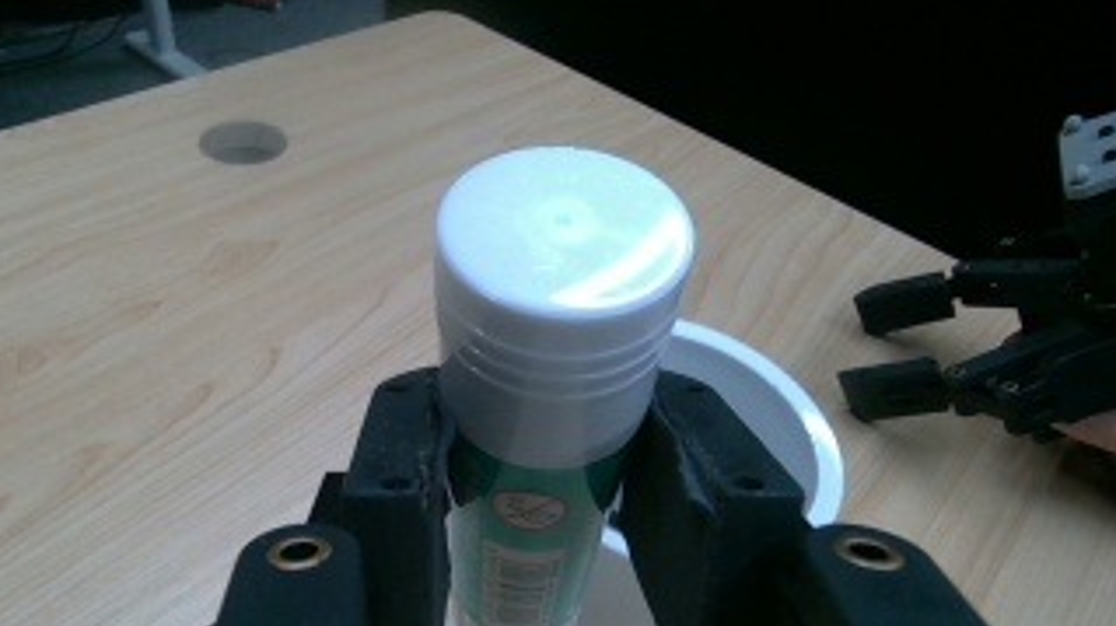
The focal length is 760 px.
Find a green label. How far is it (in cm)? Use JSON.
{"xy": [530, 512], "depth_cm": 9.3}
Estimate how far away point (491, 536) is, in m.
0.098
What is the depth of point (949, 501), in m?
0.312
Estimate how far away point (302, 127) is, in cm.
45.8
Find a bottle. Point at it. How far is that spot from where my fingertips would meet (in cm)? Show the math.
Where the fingertips would meet: at (526, 439), depth ≈ 11.4 cm
Bottle: at (561, 222), depth ≈ 7.7 cm
Forward = object depth − fingertip depth = 7.7 − 11.4 = -3.7 cm
Right of the fingertips ≈ 0.1 cm
Down from the fingertips ≈ -2.4 cm
Total distance = √(forward² + right² + down²) = √((-3.7)² + 0.1² + (-2.4)²) = 4.4 cm
